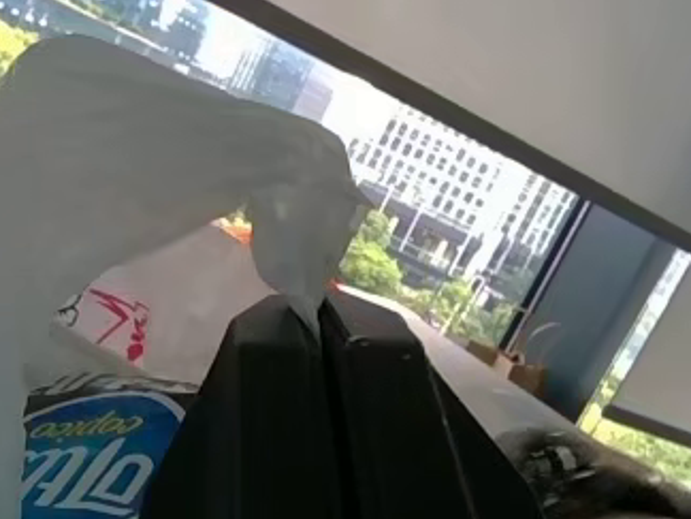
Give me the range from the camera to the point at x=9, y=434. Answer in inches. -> Looks like 4.3 inches.
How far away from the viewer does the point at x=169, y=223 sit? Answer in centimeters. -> 11.8 centimeters.
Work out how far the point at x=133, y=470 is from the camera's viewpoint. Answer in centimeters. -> About 10.7 centimeters from the camera.
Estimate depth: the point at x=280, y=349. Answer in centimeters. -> Roughly 7.8 centimeters.
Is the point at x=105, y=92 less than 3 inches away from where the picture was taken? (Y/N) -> N.
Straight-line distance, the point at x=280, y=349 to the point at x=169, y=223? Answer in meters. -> About 0.046 meters.
